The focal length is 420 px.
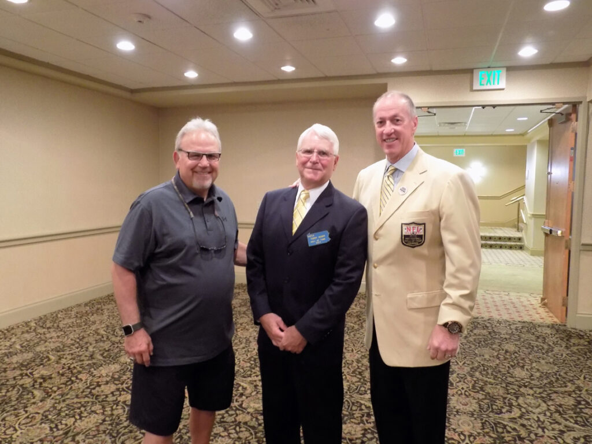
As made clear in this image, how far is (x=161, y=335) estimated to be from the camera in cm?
167

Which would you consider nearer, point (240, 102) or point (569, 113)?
point (569, 113)

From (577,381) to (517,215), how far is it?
10.4m

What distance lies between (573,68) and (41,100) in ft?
18.7

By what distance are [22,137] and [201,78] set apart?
2.06 m

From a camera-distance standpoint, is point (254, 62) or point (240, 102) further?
point (240, 102)

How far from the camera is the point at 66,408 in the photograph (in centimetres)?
272

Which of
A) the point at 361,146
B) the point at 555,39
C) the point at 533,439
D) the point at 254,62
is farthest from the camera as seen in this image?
the point at 361,146

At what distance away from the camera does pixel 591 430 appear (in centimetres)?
253

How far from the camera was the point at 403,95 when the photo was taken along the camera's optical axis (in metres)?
1.63

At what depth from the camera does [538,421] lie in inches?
103

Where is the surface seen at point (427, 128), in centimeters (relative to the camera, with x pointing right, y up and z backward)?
(314, 224, -991)

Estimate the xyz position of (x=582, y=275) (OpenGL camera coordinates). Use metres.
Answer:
(3.07, -0.57, -4.45)

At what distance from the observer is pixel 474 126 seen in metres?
9.59

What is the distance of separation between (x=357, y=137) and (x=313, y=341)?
450 centimetres

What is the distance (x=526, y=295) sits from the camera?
592cm

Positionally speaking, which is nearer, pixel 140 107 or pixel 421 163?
pixel 421 163

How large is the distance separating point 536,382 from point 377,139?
2.60m

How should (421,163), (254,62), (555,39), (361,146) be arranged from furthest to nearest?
(361,146) → (254,62) → (555,39) → (421,163)

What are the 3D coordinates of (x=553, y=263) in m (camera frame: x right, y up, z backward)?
(3.06, -0.50, -4.93)

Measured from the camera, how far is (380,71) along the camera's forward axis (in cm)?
470

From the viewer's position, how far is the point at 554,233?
15.6ft

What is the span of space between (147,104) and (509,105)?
4.95m
